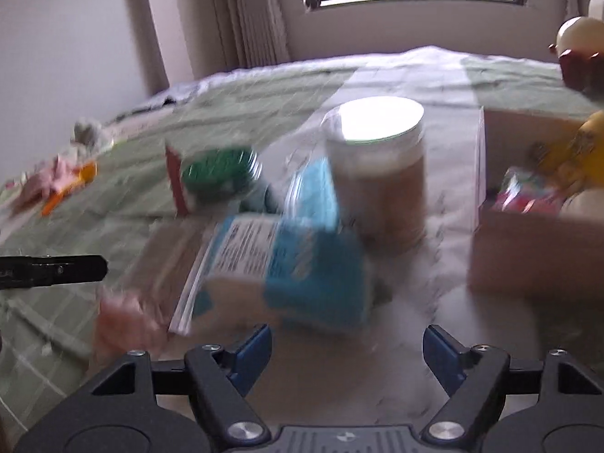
In the photo, compared with the blue-and-white pack seen at 268,268, is the white lid seen at 363,121 down or up?
Answer:
Up
Does the blue-and-white pack seen at 268,268 have a width above 4 cm?
Answer:
Yep
Against the white lid seen at 363,121, is the cardboard box seen at 520,253 down or up in the picture?
Answer:
Down
relative to the white lid seen at 363,121, is the cardboard box seen at 520,253 left or right in the picture?
Answer:
Right
Measured against the blue-and-white pack seen at 268,268, does the white lid seen at 363,121 sit left or right in the frame?
Answer:
Right
